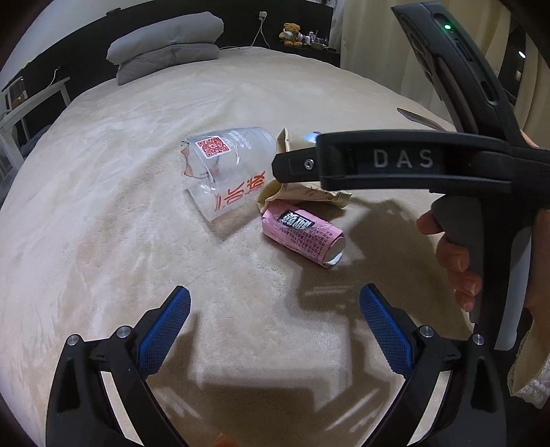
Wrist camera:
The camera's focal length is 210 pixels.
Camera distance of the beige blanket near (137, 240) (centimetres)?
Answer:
I'd estimate 15.9 centimetres.
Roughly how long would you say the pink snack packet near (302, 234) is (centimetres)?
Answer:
It measures roughly 6.9 centimetres.
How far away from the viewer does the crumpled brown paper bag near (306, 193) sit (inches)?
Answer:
The depth is 6.2 inches.
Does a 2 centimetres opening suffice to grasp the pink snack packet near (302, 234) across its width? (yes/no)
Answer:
no
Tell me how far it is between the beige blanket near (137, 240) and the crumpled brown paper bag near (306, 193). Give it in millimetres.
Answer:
They're about 150 millimetres apart.
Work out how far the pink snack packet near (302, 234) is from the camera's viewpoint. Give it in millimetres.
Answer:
Close to 150 millimetres.
